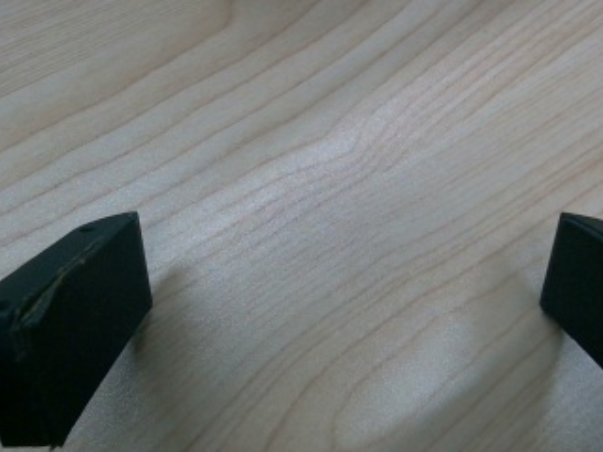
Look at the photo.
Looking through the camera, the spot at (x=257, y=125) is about 14.5 cm away.
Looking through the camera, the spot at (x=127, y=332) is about 8.8 cm away.
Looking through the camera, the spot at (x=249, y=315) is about 12.4 cm away.
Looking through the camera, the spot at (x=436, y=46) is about 15.6 cm away.
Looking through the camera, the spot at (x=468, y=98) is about 15.0 cm away.
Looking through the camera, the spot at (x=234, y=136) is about 14.3 cm away.
